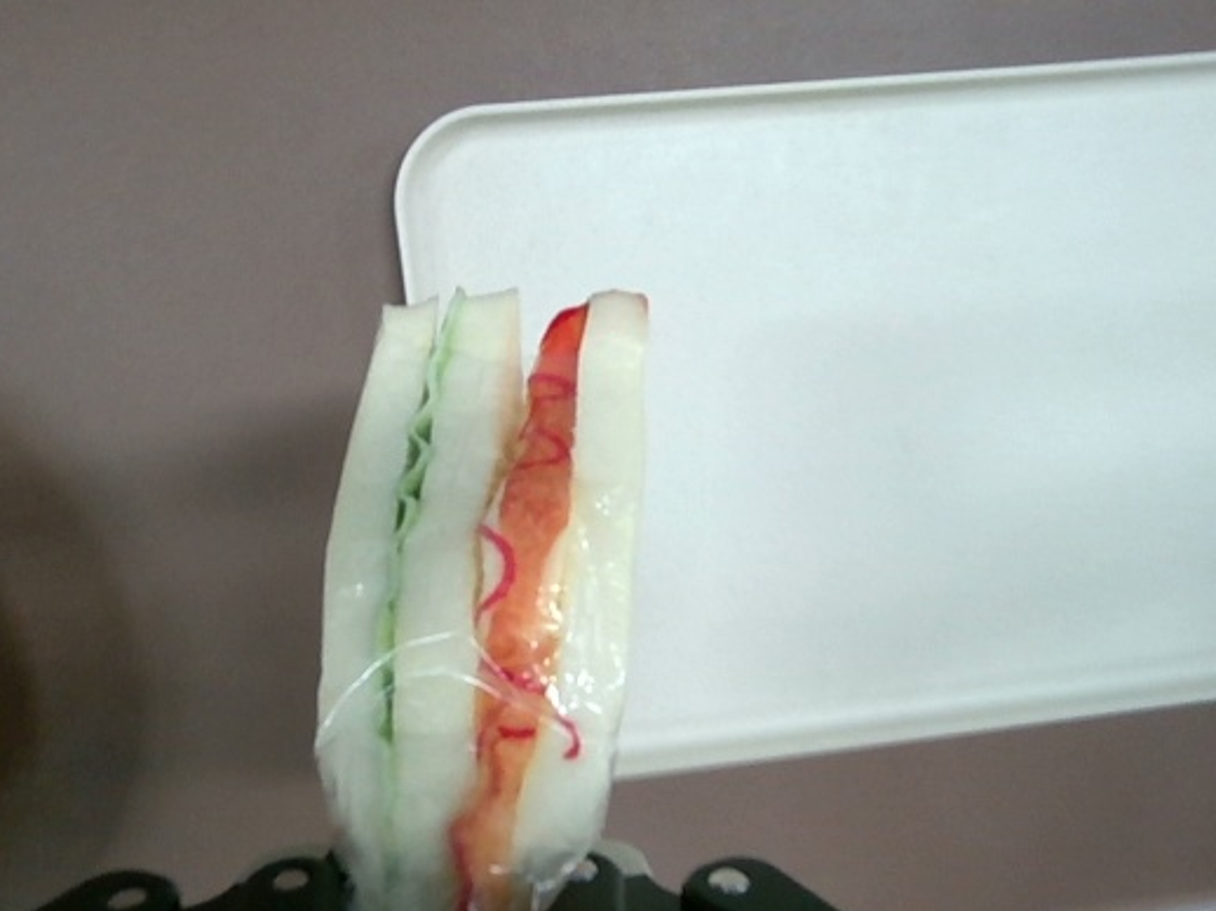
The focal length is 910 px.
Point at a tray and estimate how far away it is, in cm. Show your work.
Position in the image: (933, 397)
Endpoints: (858, 81), (907, 741)
Size in pixels = √((907 − 858)² + (741 − 81)²) = 662 px
Actual size ≈ 27.5 cm
Depth = focal length × actual size / size in pixels = 910 × 27.5 / 662 = 37.8 cm
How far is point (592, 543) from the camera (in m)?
0.127
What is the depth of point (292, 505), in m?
0.359
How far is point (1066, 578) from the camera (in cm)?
39.3
